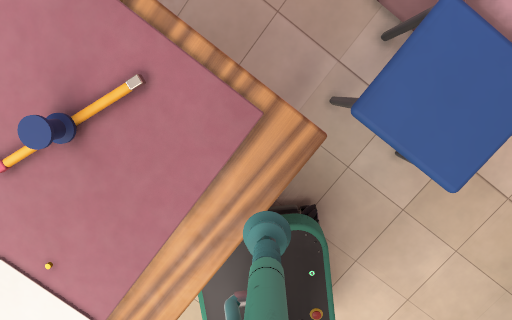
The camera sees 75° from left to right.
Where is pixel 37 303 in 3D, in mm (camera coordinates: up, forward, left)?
(-299, 691, 455)

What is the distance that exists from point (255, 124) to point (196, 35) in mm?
187

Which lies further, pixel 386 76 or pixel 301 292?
pixel 301 292

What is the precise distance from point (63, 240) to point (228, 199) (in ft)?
1.132

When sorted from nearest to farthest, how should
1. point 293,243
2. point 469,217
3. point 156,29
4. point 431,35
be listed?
point 156,29, point 431,35, point 293,243, point 469,217

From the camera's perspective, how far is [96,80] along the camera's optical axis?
0.600m

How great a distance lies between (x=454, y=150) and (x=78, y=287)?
95.8 cm

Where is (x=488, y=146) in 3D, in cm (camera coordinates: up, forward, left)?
(3.6, 87.3, -61.2)

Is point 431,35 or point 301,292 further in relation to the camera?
point 301,292

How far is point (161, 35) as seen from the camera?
1.903 feet

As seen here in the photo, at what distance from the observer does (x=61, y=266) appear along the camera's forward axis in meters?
0.679

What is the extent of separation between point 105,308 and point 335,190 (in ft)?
3.175

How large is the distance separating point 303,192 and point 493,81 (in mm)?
764

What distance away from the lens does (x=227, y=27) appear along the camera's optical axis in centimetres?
128.2

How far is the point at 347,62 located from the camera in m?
1.286

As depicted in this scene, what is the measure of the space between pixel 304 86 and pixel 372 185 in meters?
0.497

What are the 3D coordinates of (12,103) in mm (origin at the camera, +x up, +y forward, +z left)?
(105, 616, 452)

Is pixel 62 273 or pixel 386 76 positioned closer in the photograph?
pixel 62 273

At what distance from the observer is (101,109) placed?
599 mm

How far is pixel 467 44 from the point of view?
82.6 cm

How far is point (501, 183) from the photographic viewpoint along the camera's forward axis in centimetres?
135.1

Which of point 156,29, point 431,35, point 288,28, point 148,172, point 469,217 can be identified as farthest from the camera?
point 469,217

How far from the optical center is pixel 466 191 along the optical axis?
136.4cm
